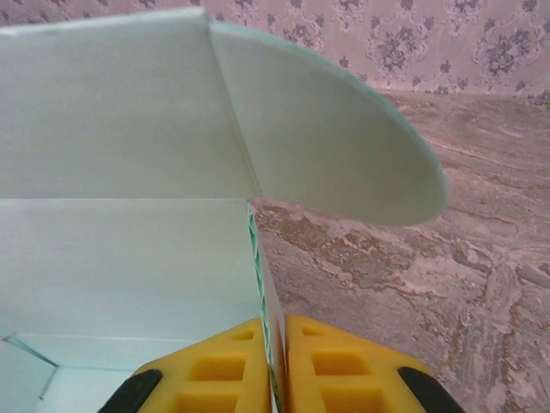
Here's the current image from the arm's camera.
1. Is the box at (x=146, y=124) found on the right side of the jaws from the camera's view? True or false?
false
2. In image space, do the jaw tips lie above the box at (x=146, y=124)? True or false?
false
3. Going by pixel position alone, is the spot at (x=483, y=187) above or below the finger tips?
above
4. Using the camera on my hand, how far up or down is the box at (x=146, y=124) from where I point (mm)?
up by 60 millimetres
